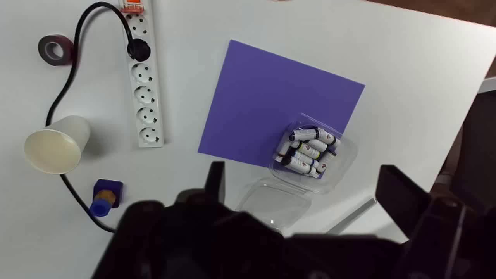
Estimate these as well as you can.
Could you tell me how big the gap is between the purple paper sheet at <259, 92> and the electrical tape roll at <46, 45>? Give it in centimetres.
26.4
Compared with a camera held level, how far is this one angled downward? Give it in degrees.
63
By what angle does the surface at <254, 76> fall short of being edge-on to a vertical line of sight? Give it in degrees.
90
